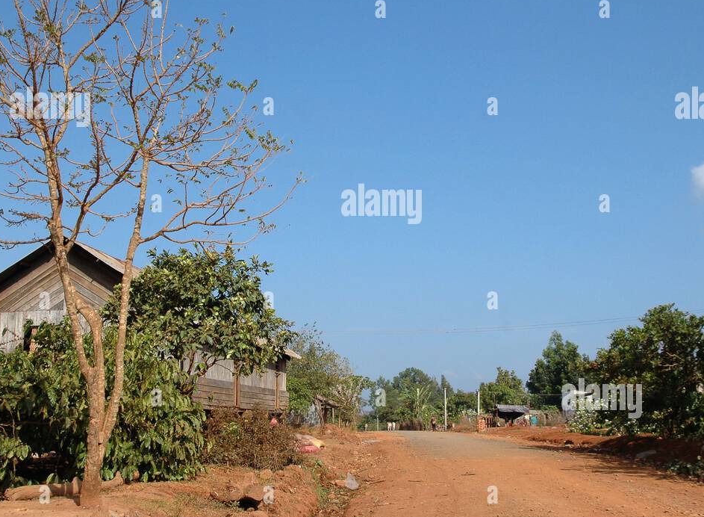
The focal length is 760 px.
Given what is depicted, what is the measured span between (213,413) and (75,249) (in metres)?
6.60

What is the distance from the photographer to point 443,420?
69127mm

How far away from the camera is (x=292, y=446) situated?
17.5 meters

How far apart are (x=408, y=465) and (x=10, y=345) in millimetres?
11192

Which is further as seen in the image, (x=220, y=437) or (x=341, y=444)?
(x=341, y=444)

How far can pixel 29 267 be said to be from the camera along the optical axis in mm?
20944

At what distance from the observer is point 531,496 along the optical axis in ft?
42.8

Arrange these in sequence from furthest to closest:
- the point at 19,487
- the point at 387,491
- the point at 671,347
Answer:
the point at 671,347
the point at 387,491
the point at 19,487

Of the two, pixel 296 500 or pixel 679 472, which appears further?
pixel 679 472

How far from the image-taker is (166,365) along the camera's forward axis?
43.5ft

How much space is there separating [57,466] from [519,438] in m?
30.6

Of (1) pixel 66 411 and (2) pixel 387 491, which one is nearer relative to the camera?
(1) pixel 66 411

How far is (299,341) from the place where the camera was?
184 feet

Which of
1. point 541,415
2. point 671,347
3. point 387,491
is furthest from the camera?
point 541,415

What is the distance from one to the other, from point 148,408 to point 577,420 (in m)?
33.2

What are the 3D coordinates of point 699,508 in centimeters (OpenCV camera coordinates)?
(548, 393, 1193)

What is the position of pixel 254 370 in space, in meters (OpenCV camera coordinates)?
(-2.21, 2.55, 17.51)

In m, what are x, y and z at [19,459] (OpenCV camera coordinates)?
(-4.85, 2.93, 11.43)

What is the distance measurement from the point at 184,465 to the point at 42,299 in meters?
9.38

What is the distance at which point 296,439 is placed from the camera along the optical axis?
59.5ft

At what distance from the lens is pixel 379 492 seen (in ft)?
51.6

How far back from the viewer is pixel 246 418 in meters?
16.7

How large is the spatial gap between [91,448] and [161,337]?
17.9ft
